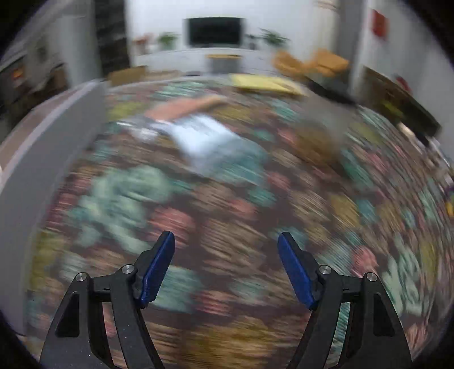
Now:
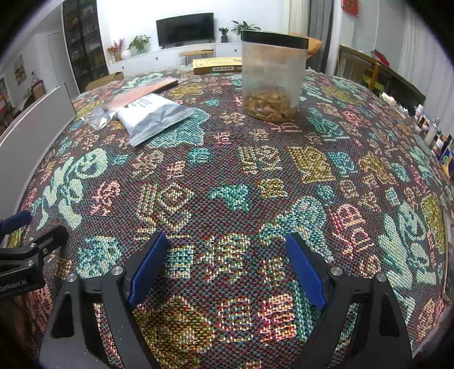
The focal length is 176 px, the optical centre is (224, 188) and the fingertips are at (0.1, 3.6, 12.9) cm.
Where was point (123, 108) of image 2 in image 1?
[170, 123]
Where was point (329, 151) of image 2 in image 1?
[357, 199]
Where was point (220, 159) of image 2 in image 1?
[277, 202]
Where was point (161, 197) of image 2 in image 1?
[226, 232]
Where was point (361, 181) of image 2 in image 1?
[378, 228]
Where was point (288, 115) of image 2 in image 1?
[329, 161]
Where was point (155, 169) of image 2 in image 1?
[217, 203]
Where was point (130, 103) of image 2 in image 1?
[178, 119]
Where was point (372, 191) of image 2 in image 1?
[385, 237]
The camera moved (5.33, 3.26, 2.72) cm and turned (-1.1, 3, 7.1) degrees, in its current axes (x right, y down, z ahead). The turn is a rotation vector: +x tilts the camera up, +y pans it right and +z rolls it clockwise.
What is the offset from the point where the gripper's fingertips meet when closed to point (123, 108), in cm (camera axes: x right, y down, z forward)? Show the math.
In image 1: (170, 123)
Lens distortion: too large to triangulate
Depth by eye ~ 21.8 cm
Right of the camera ~ -15.6 cm
Down from the camera ~ -12.3 cm
From the fingertips = (right, down, depth) - fingertips = (-15.6, -12.3, 21.8) - (0.1, 3.6, 12.9) = (-15.7, -15.9, 8.9) cm
Between the fingers? no
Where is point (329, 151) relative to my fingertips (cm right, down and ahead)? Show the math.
In image 1: (357, 199)
Lens distortion: too large to triangulate
Depth by eye ~ 17.6 cm
Right of the camera ~ 12.3 cm
Down from the camera ~ -4.3 cm
From the fingertips = (right, down, depth) - fingertips = (12.3, -4.3, 17.6) - (0.1, 3.6, 12.9) = (12.2, -7.9, 4.7) cm
Between the fingers? no
